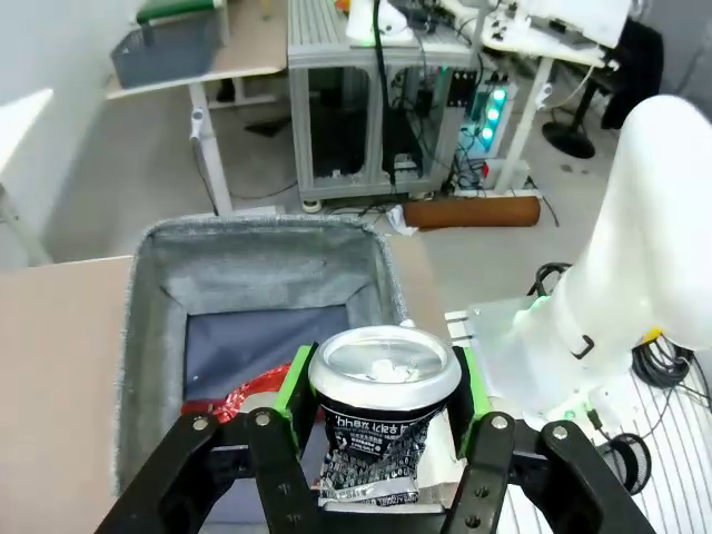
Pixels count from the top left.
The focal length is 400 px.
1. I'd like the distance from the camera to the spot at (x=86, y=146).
approximately 1908 millimeters
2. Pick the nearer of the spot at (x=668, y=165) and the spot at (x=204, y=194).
the spot at (x=668, y=165)
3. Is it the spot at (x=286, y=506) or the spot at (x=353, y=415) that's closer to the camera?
the spot at (x=286, y=506)
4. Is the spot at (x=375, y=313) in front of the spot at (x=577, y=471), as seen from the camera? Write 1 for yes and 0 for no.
0
